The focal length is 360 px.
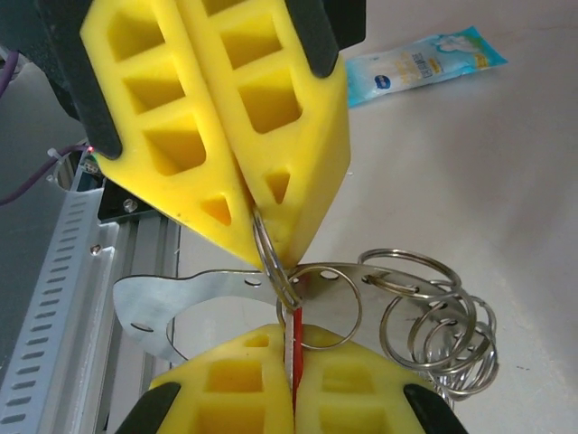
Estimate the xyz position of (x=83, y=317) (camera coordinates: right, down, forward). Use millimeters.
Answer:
(-165, 82, 285)

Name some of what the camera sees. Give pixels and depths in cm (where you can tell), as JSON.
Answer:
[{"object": "keyring", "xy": [432, 316]}, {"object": "packet", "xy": [424, 68], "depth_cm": 38.7}, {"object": "red key", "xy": [295, 321], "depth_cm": 7.8}]

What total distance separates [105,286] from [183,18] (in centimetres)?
28.7

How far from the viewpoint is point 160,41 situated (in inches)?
2.85

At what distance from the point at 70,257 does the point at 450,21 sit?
1.747ft

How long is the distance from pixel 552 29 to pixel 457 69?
15.6cm

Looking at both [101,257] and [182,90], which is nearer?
[182,90]

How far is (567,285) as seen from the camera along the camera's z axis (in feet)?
0.794

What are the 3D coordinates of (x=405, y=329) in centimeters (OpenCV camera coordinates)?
(3.5, 3.4, 10.5)

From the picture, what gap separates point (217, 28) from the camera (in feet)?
0.215

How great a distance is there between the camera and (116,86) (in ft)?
0.219

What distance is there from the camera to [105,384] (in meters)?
0.251

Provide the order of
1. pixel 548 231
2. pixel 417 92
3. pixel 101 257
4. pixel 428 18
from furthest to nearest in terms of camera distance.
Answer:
1. pixel 428 18
2. pixel 417 92
3. pixel 101 257
4. pixel 548 231

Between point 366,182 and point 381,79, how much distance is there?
0.145 metres

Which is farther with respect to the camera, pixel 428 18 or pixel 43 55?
pixel 428 18

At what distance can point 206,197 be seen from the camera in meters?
0.066

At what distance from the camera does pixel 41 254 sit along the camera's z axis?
0.333 meters

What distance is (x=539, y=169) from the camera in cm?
30.3
